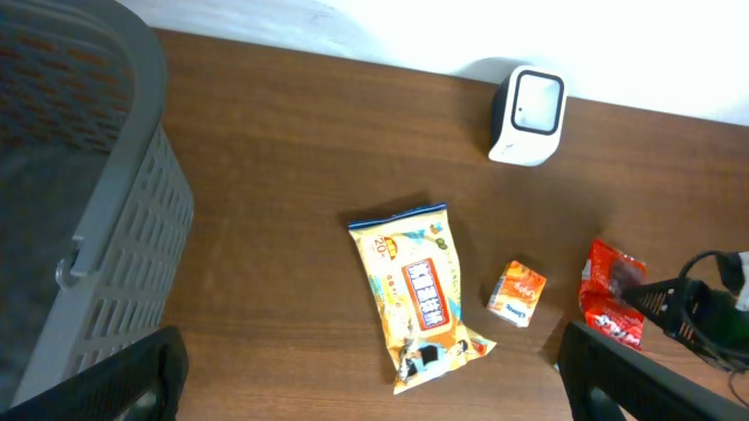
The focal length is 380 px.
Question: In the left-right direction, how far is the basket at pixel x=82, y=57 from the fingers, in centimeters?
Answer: 23.2 to the left

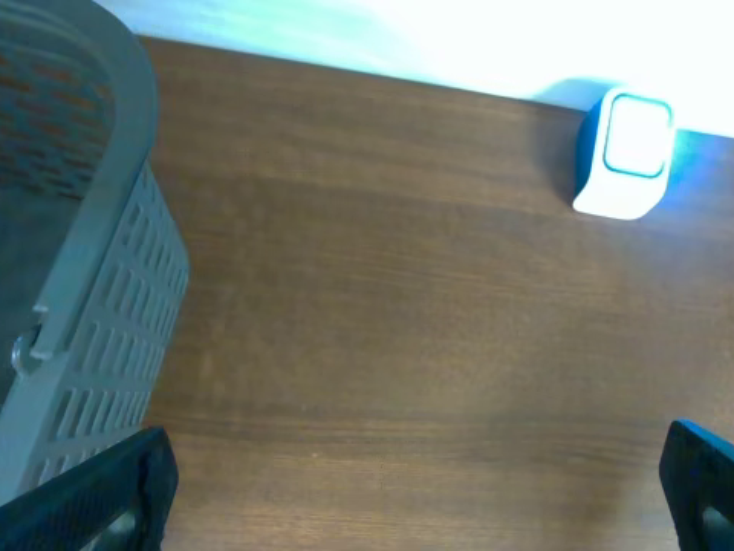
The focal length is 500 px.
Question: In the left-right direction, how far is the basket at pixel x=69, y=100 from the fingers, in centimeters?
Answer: 23.0 to the left

